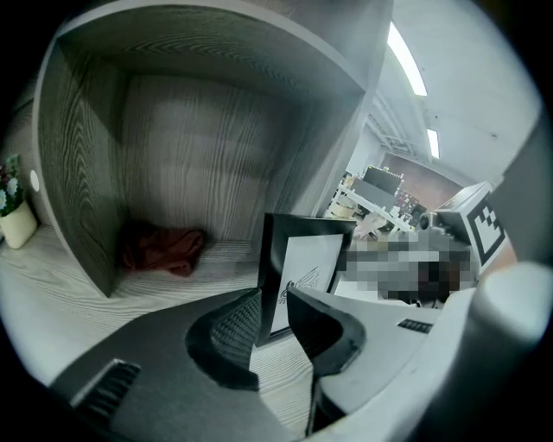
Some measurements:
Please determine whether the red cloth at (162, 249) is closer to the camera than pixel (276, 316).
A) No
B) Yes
A

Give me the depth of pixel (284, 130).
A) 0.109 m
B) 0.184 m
B

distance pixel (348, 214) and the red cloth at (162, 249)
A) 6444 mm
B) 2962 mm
B

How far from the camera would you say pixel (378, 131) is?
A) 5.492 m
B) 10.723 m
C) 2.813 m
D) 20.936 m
C

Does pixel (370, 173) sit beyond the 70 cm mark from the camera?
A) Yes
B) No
A

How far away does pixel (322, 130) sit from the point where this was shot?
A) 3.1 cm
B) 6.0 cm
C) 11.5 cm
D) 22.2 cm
C

